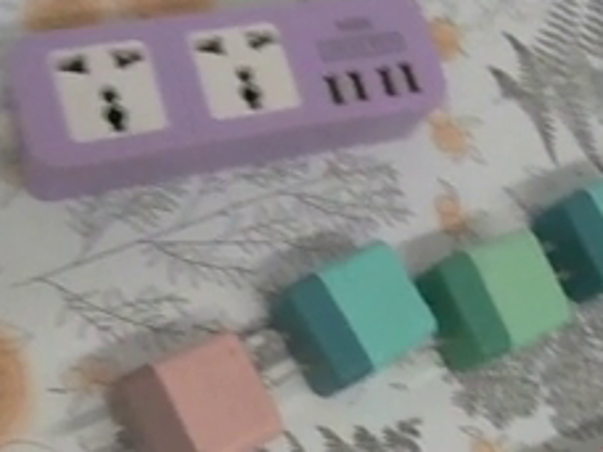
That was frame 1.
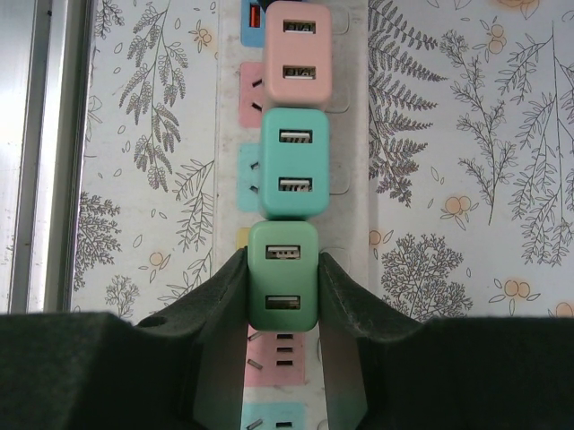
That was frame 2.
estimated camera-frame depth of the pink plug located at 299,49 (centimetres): 13.1
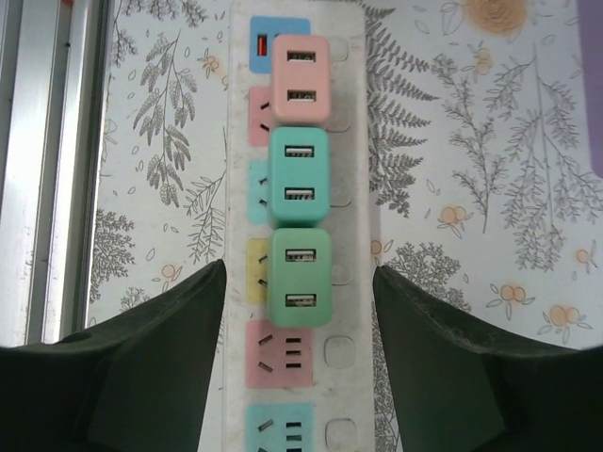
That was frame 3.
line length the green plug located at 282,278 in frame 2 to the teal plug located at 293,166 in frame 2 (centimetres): 4.1
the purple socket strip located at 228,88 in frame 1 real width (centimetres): 5.4
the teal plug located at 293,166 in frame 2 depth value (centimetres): 12.9
